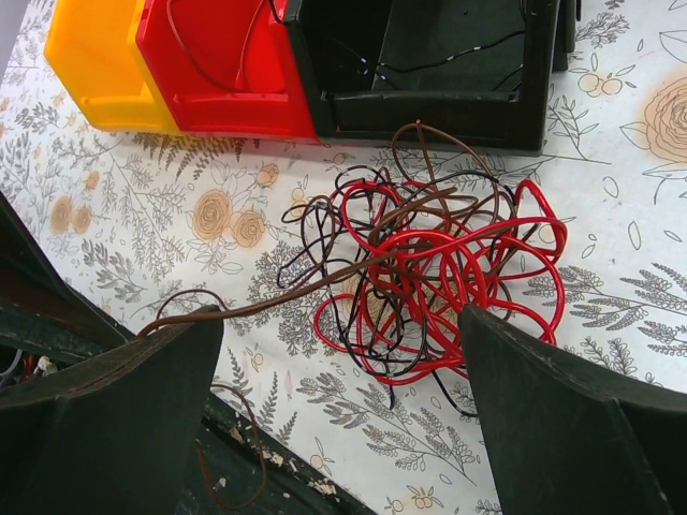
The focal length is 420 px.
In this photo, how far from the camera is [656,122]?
0.188 metres

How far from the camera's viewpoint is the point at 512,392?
0.338 ft

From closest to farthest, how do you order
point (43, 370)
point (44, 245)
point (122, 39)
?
point (122, 39), point (43, 370), point (44, 245)

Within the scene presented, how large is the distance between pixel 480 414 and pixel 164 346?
93 millimetres

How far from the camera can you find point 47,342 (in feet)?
0.322

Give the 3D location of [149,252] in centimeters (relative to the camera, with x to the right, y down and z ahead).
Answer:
(-16.0, -0.8, 34.6)

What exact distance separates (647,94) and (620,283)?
0.290 ft

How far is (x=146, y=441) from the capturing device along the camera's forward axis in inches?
3.67

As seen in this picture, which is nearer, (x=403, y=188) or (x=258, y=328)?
(x=403, y=188)

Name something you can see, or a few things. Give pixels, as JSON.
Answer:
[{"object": "cables", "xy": [429, 263]}]

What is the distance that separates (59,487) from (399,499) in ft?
0.622

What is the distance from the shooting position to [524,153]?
188 millimetres

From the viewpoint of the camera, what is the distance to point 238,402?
0.277 meters

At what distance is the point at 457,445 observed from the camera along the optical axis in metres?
0.208

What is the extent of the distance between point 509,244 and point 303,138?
13.1 centimetres

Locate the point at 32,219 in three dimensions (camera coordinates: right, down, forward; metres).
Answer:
(-0.337, -0.046, 0.451)

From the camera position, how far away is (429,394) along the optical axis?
0.717ft

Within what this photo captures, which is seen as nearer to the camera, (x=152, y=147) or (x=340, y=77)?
(x=340, y=77)
